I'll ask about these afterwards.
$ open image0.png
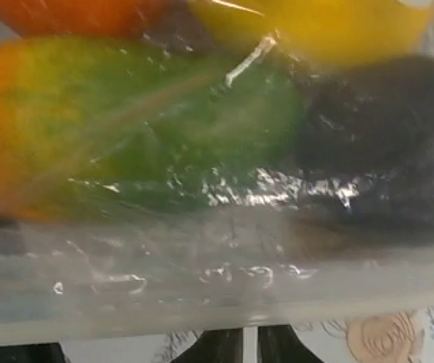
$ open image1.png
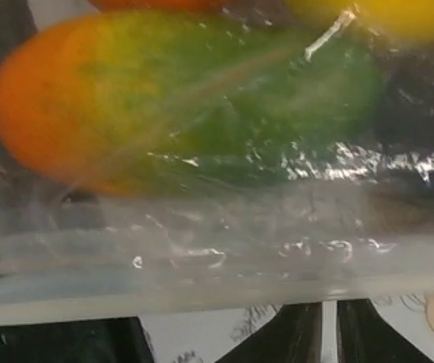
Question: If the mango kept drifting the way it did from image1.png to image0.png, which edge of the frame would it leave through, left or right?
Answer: left

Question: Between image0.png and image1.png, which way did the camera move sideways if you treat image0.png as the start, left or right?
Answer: left

